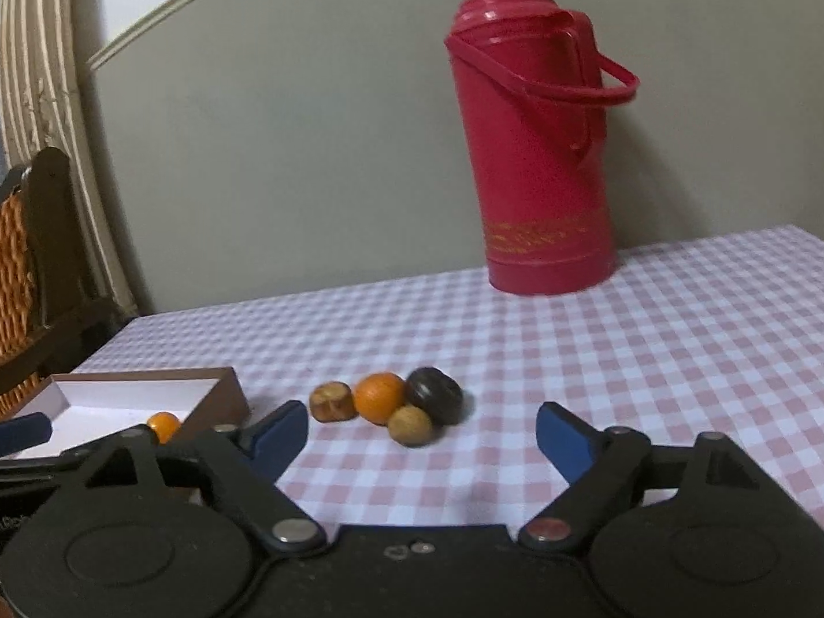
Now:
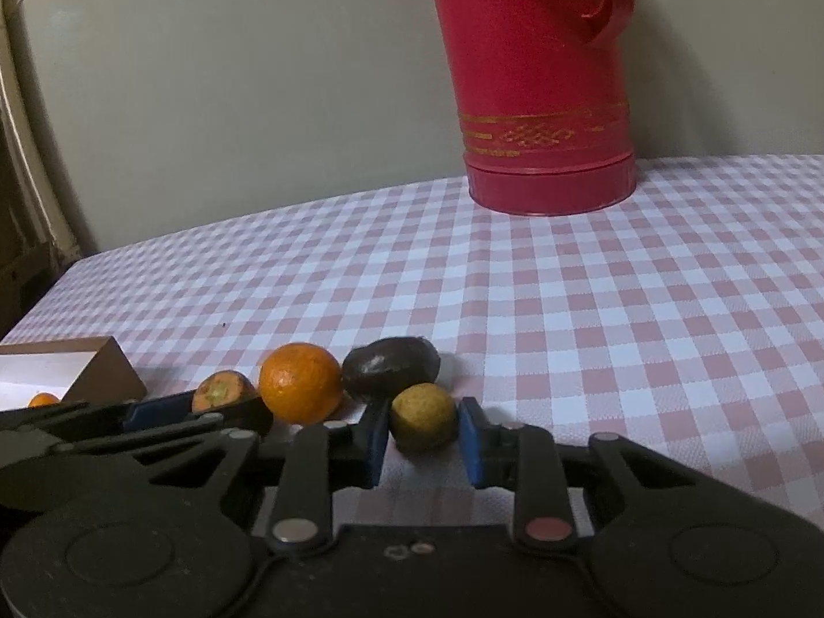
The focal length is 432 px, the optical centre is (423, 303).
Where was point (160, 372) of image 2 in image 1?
[258, 399]
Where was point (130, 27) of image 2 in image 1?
[205, 118]
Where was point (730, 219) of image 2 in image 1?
[683, 290]
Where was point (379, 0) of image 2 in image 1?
[419, 123]
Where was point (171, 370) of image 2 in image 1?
[268, 398]
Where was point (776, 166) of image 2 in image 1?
[734, 242]
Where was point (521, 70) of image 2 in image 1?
[528, 190]
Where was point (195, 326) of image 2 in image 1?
[283, 371]
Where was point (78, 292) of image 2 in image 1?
[148, 342]
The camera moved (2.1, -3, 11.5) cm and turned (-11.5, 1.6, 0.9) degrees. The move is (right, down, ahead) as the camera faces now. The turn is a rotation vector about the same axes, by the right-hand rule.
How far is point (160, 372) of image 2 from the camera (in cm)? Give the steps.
Match in image 1: (258, 399)
Lens distortion: too large to triangulate
Estimated depth ≈ 24.8 cm
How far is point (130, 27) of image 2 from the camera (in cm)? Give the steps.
Match in image 1: (205, 118)
Lens distortion: too large to triangulate
Estimated depth ≈ 38.4 cm
